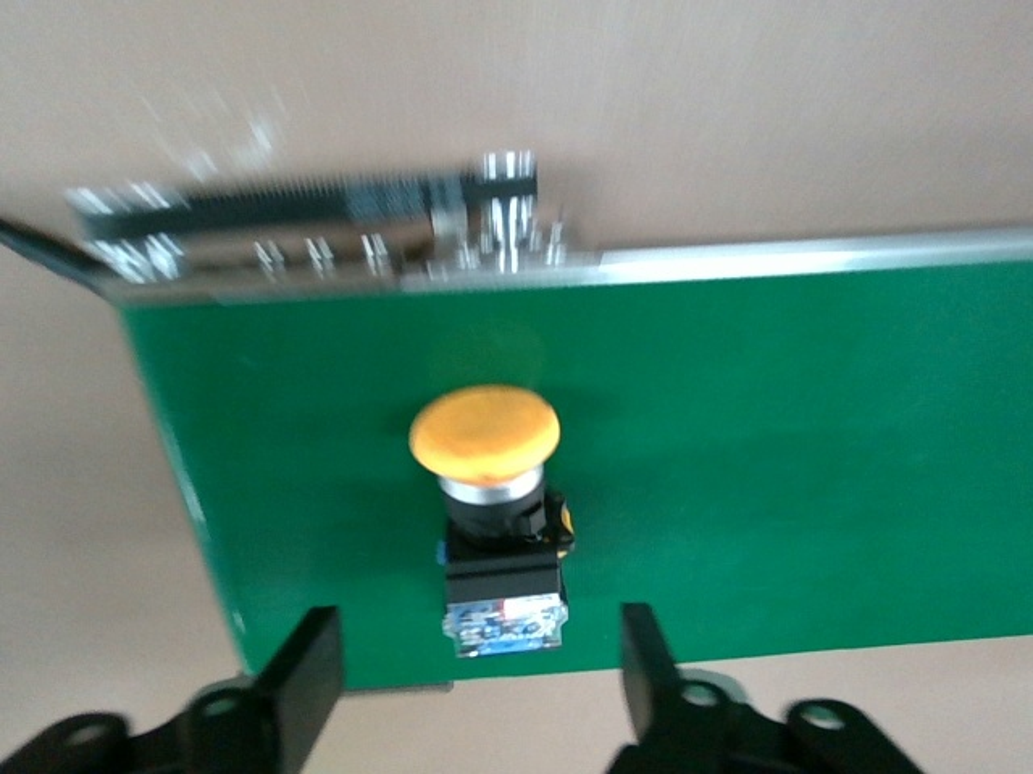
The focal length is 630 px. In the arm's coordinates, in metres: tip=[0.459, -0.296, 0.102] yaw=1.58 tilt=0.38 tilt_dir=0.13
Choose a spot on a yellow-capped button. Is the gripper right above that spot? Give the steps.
Yellow-capped button: pixel (491, 491)
Going straight down, the gripper lands at: (482, 592)
Offset right in the image ≈ 0.004 m
Offset up in the image ≈ 0.028 m
Image right, in the arm's axes = (cos(yaw), sin(yaw)) = (cos(1.58), sin(1.58)) = (-0.009, 1.000)
Image up, in the arm's axes = (-sin(yaw), cos(yaw)) = (-1.000, -0.009)
Move = offset right × image right + offset up × image up = 0.004 × (-0.009, 1.000) + 0.028 × (-1.000, -0.009) = (-0.028, 0.004) m
Goal = tip + move = (0.459, -0.296) + (-0.028, 0.004) = (0.431, -0.292) m
Length of the move = √((-0.028)² + 0.004²) = 0.028 m
Lined up (within 0.02 m)? 0.028 ≥ 0.02, so no
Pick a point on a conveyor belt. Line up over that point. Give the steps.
Conveyor belt: pixel (806, 468)
Going straight down, the gripper lands at: (482, 592)
Offset right in the image ≈ 0.103 m
Offset up in the image ≈ 0.018 m
Image right, in the arm's axes = (cos(yaw), sin(yaw)) = (cos(1.58), sin(1.58)) = (-0.009, 1.000)
Image up, in the arm's axes = (-sin(yaw), cos(yaw)) = (-1.000, -0.009)
Move = offset right × image right + offset up × image up = 0.103 × (-0.009, 1.000) + 0.018 × (-1.000, -0.009) = (-0.019, 0.103) m
Goal = tip + move = (0.459, -0.296) + (-0.019, 0.103) = (0.440, -0.193) m
Length of the move = √((-0.019)² + 0.103²) = 0.105 m
Lined up before moving (within 0.02 m)? 0.105 ≥ 0.02, so no
